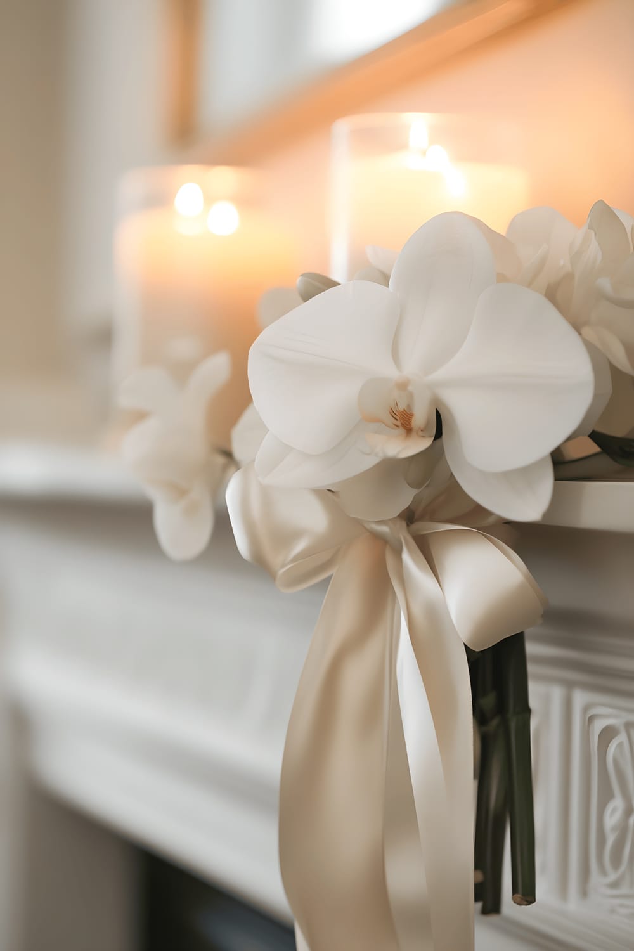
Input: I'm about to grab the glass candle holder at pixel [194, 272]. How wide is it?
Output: 9.8 centimeters.
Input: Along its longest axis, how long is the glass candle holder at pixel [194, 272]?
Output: 14.9 centimeters.
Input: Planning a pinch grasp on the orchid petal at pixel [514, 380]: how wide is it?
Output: 5.2 centimeters.
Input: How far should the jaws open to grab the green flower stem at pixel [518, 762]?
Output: 0.7 centimeters.
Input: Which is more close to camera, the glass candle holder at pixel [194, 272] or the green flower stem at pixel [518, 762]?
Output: The green flower stem.
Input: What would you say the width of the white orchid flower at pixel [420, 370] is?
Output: 10.2 centimeters.
